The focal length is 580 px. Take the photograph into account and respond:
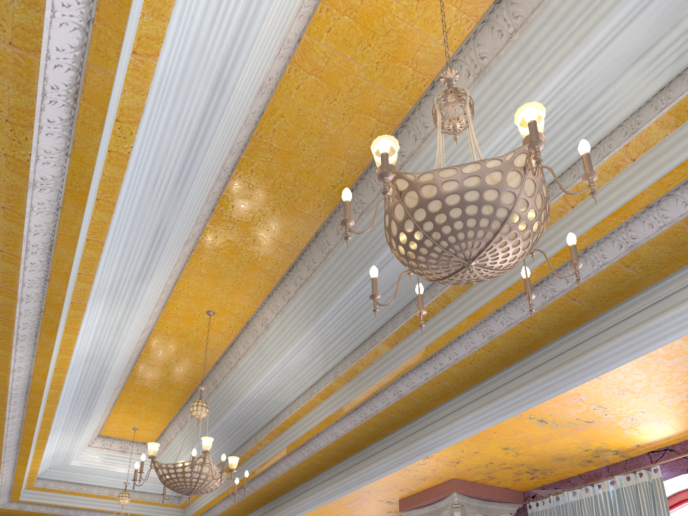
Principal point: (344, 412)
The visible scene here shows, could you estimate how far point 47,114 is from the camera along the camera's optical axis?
2.81 metres

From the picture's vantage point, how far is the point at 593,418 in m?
4.78

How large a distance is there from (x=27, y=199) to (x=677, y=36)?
3.65m

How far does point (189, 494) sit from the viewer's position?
554 cm

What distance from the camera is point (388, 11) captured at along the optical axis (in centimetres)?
344

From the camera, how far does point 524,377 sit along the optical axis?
483 centimetres

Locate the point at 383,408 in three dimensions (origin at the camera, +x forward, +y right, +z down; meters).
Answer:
(5.95, 0.41, -0.05)

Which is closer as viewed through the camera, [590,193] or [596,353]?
[590,193]

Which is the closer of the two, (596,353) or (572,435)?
(596,353)

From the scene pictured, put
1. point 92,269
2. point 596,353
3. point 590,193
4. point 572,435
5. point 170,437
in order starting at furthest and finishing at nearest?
point 170,437
point 572,435
point 92,269
point 596,353
point 590,193

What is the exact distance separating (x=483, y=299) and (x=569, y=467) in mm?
2489

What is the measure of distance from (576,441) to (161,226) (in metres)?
4.00

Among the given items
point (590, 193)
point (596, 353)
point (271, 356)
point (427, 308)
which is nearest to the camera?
point (590, 193)

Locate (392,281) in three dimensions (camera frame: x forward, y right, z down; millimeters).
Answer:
(5019, 419, -1141)

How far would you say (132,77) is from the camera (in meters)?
2.92

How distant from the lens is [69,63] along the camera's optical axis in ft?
8.56

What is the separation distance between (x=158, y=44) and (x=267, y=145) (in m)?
1.59

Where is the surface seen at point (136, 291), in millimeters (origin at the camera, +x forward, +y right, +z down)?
(5189, -1875, -1095)

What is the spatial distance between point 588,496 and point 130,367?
18.5 ft

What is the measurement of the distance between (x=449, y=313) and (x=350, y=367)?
1.38 metres

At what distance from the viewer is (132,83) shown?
116 inches

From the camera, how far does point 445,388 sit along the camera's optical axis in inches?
217

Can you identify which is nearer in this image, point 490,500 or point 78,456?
point 490,500
